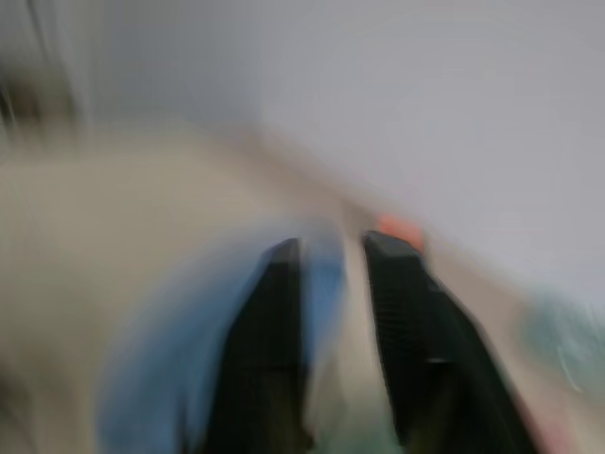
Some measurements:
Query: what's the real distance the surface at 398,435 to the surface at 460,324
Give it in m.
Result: 0.023
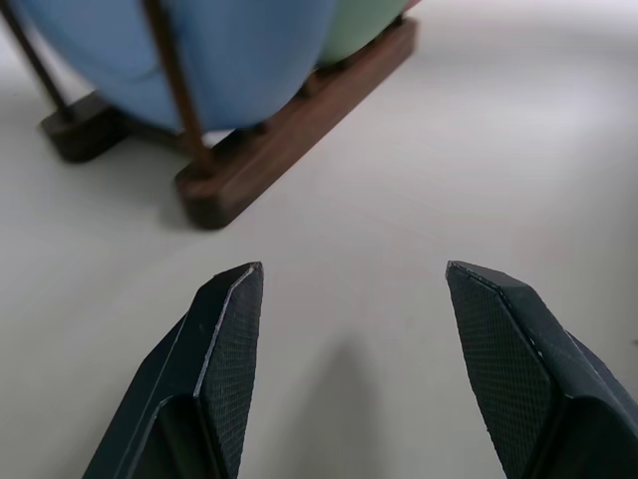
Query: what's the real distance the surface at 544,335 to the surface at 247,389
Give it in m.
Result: 0.057
